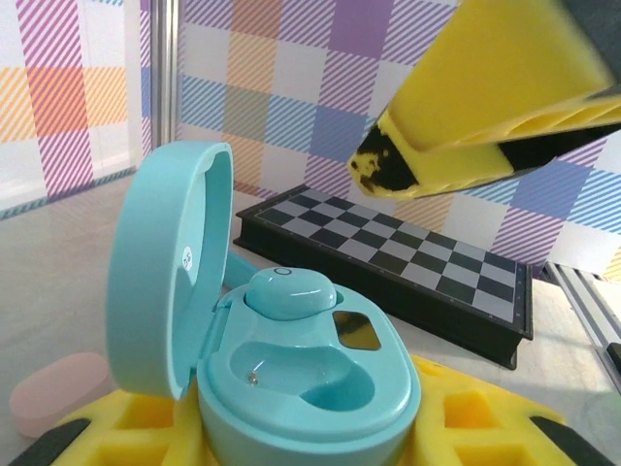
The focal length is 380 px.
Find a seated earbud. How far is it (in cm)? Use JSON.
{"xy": [288, 291], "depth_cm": 8.2}
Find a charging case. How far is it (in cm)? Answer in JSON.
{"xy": [290, 378], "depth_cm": 6.7}
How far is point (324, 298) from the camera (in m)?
0.09
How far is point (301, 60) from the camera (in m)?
0.64
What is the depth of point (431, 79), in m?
0.08
